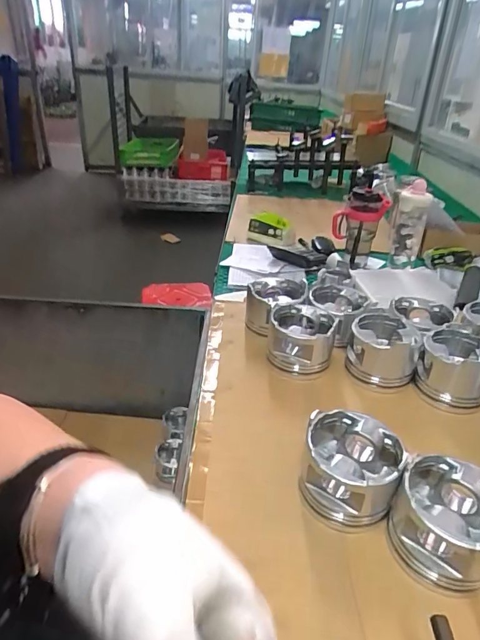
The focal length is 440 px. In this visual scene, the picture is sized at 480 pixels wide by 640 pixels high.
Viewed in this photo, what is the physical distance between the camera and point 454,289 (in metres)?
1.176

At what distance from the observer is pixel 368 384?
2.148 feet

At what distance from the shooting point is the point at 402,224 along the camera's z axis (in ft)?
4.113

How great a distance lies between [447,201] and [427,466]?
1.313 meters

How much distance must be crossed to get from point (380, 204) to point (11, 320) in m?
1.099

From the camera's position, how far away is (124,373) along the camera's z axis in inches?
51.74

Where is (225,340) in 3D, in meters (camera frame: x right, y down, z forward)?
(-0.024, 0.035, 0.749)

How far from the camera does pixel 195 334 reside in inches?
48.53

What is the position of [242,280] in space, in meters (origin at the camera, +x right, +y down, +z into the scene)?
(0.007, -0.100, 1.104)

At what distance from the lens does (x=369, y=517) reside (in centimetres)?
44.5

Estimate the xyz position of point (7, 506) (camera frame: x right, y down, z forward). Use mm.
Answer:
(-128, 102, 240)

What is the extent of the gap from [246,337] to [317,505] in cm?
36.4

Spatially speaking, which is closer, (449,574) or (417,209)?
(449,574)

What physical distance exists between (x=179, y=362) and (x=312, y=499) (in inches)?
33.48

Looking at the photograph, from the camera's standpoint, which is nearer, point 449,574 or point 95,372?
point 449,574

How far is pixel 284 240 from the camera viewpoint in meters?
1.306

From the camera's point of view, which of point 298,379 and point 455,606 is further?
point 298,379

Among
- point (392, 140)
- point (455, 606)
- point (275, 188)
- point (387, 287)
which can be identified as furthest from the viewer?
point (392, 140)

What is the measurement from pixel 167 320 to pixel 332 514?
2.844 ft

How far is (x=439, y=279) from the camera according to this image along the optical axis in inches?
47.65

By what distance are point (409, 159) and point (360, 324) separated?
2170 mm

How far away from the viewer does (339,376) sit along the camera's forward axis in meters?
0.681

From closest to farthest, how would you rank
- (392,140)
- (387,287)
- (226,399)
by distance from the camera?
1. (226,399)
2. (387,287)
3. (392,140)
